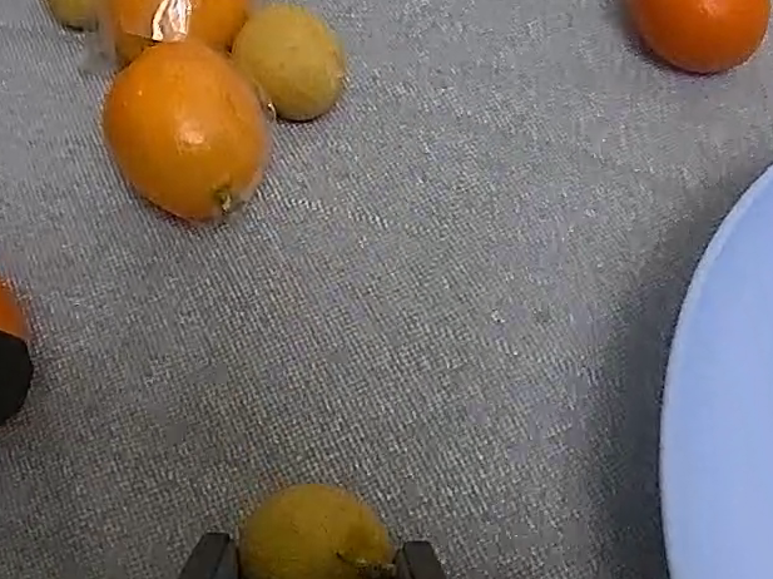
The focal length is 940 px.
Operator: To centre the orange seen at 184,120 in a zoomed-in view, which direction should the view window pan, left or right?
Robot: Left
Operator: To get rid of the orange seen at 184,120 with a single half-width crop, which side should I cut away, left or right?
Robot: Left
